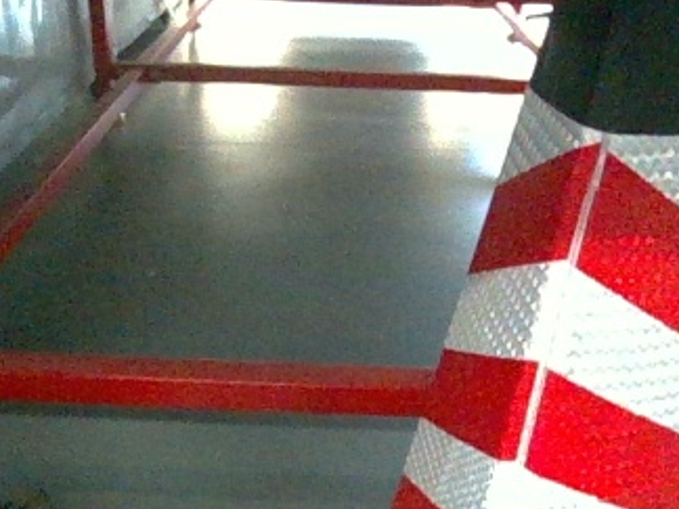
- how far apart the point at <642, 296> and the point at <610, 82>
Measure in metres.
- ~0.121 m
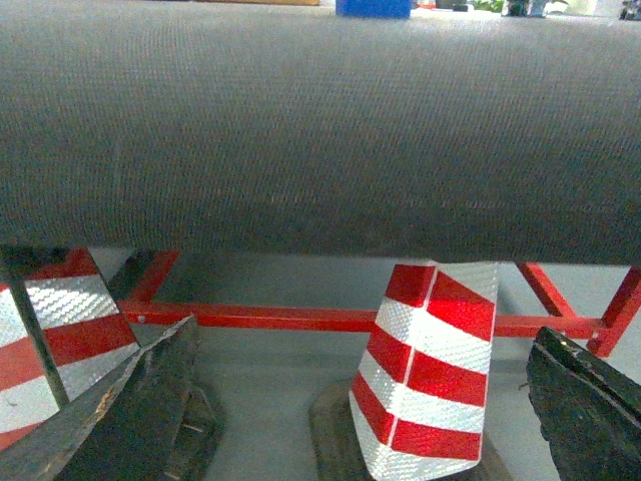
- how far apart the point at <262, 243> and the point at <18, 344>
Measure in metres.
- ~0.397 m
